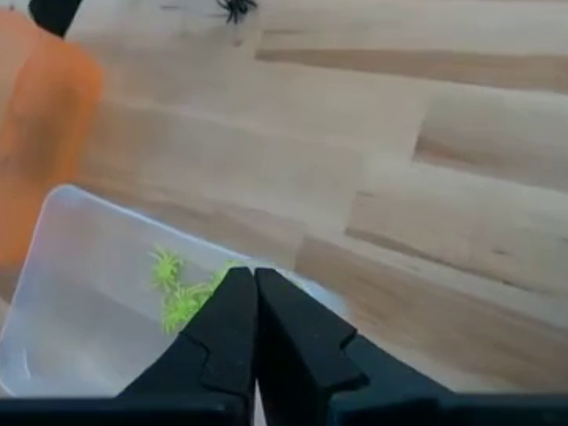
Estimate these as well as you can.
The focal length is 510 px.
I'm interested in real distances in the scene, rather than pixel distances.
As the crow flies, pixel (x=415, y=406) to pixel (x=106, y=185) is 35.2cm.
Between pixel (x=108, y=85) and pixel (x=459, y=76), the distance is 24.9cm.
Pixel (x=459, y=76) sits 27.0cm from the camera.
The estimated depth of pixel (x=108, y=85) from the camera is 37.9cm.
Measured point to point, pixel (x=179, y=327) and pixel (x=313, y=108) are 15.6cm apart.
The distance between the lens and pixel (x=313, y=108) is 30.1cm.
Along the optical axis, pixel (x=106, y=185) is offset behind pixel (x=261, y=242) by 6.0cm.
